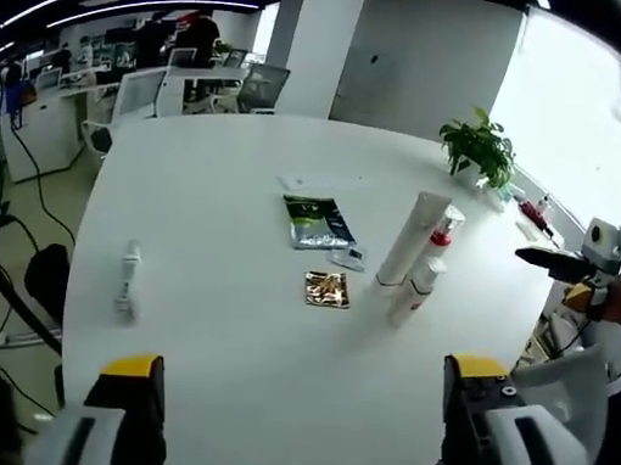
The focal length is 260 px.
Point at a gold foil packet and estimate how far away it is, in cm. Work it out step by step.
Location: (324, 289)
Edges: (306, 289), (346, 289)
Size in the image = 346 - 306 = 40 px
Real size: about 6.2 cm
Distance from the camera = focal length * real size / size in the image = 260 * 6.2 / 40 = 40.3 cm
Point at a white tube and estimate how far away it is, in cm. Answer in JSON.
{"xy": [430, 207], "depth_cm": 28.3}
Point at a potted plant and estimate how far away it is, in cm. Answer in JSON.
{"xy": [479, 149], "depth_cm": 82.9}
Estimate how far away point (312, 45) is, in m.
2.178
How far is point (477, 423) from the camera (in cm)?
4.8
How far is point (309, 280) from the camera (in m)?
0.383
